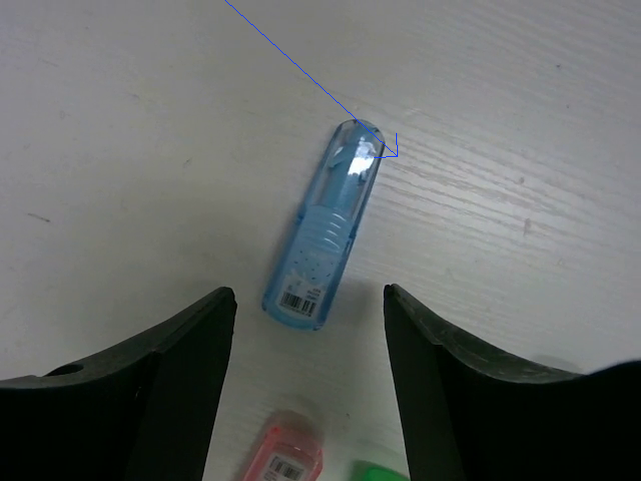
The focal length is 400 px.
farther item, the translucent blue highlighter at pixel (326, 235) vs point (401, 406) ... the translucent blue highlighter at pixel (326, 235)
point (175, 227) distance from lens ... 6.4 inches
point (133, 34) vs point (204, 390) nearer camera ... point (204, 390)
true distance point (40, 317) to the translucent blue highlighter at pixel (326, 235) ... 5.0 inches
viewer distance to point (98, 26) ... 6.2 inches
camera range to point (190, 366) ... 3.9 inches
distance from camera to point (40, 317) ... 6.5 inches
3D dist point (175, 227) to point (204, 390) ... 3.0 inches
